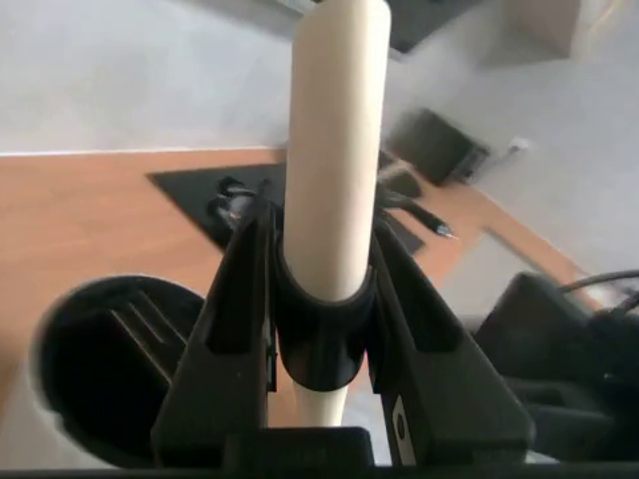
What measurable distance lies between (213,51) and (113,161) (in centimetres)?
26.5

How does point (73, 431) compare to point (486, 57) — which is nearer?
point (73, 431)

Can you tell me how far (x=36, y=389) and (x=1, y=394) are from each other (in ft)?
0.72

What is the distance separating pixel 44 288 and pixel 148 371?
29.9 cm

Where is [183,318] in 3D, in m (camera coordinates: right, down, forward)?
(-0.087, 0.050, 0.266)

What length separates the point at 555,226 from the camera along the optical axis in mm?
1636

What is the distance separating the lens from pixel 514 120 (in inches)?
67.49

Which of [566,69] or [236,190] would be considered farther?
[566,69]

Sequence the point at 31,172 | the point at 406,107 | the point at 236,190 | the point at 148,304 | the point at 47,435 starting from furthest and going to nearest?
1. the point at 406,107
2. the point at 236,190
3. the point at 31,172
4. the point at 148,304
5. the point at 47,435

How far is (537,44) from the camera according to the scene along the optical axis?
5.560 feet

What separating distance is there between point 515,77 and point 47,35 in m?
1.59

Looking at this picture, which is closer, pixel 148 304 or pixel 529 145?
pixel 148 304

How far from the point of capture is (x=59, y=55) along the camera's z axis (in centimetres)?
53.9

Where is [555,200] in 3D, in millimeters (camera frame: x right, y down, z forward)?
(855, -143, 1625)

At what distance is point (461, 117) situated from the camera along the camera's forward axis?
1729mm

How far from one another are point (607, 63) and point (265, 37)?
4.655ft

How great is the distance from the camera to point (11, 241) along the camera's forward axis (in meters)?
0.46

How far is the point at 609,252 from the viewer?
5.031 feet

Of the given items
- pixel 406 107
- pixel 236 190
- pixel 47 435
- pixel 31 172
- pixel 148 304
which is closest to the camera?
pixel 47 435

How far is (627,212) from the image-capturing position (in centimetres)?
152.8

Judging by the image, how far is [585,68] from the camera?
1.67 meters

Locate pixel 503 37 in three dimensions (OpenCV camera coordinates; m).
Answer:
(0.675, -0.743, 1.634)

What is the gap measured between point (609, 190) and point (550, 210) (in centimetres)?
18.7
